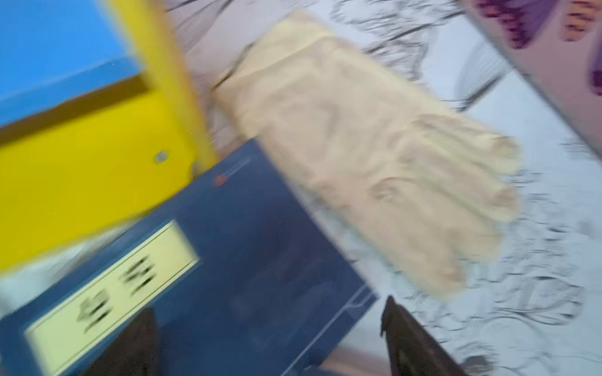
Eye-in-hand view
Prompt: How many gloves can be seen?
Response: There is one glove in view.

Prompt: How far off is the navy book at x=243, y=238 from whoever took this picture (cm)? Digits only.
Response: 20.4

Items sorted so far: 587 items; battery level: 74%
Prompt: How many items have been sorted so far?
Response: 587 items have been sorted so far.

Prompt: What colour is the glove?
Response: Cream or off-white

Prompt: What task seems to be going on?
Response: The gripper seems to be reaching toward items on a table, perhaps to pick one up, though the exact task isn't clear.

